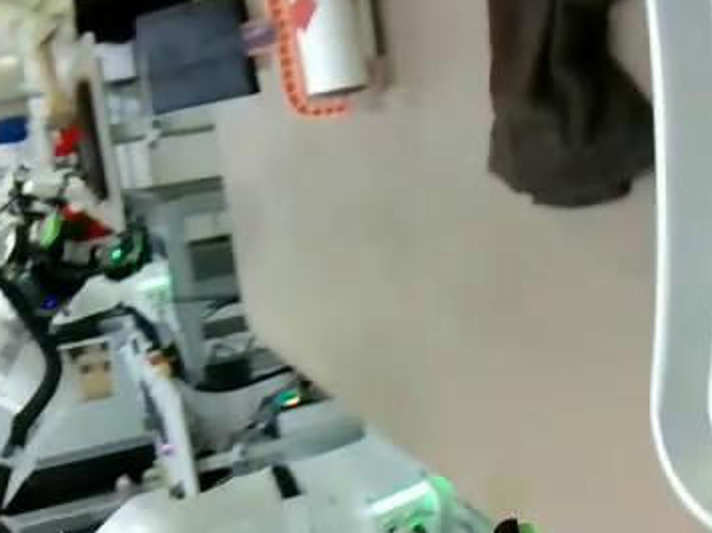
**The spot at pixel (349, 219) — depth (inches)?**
Roughly 25.0 in from the viewpoint.

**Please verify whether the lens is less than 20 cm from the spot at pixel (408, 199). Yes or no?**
no

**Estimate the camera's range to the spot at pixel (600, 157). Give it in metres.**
It's 0.331 m away.

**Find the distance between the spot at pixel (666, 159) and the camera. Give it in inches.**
Depth: 10.9 in.

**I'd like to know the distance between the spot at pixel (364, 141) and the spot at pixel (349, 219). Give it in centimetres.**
Around 8.0 cm.

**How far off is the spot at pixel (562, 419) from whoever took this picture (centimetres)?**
41.3 cm.

